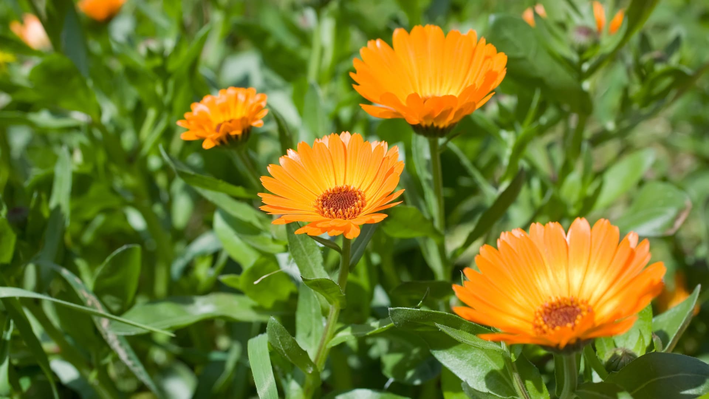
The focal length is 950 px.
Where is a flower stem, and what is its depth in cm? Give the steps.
Position in the image: (330, 320)
Endpoints: (309, 397), (350, 239)
Span in pixels = √((350 - 309)² + (397 - 239)²) = 163 px
Actual span ≈ 5.2 cm
Distance from the camera = focal length × actual span / span in pixels = 950 × 5.2 / 163 = 30.3 cm
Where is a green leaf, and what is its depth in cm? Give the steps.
Position in the image: (188, 312)
Endpoints: (110, 324), (255, 305)
Span in pixels = √((255 - 110)² + (324 - 305)²) = 146 px
Actual span ≈ 5.6 cm
Distance from the camera = focal length × actual span / span in pixels = 950 × 5.6 / 146 = 36.4 cm
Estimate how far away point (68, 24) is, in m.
0.431
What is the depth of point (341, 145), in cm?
29.5
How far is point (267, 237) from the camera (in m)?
0.341
